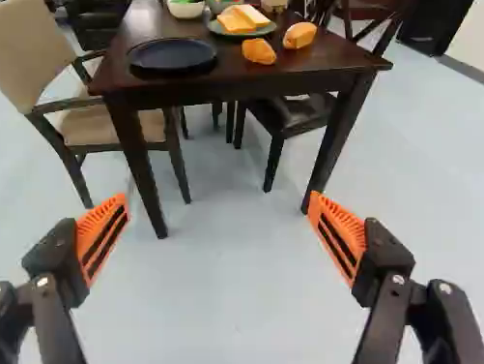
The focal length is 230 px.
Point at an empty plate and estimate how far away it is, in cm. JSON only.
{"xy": [172, 54], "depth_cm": 65.4}
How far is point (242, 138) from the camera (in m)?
1.354
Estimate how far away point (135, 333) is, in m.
0.728
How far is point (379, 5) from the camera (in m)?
0.882
